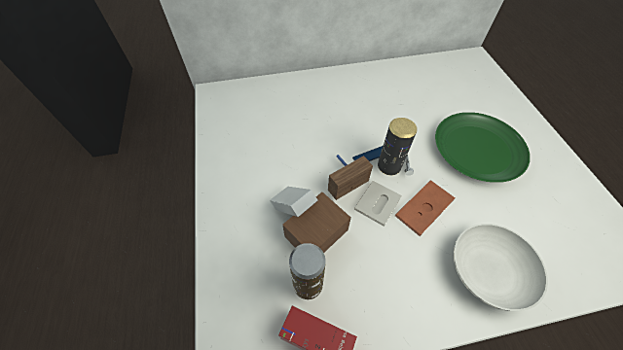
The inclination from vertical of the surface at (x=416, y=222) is 89 deg.
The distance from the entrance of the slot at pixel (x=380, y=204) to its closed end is 0.6 cm.
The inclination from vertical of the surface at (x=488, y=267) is 90 deg.
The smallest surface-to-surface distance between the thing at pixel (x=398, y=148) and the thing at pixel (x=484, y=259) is 17.7 cm.
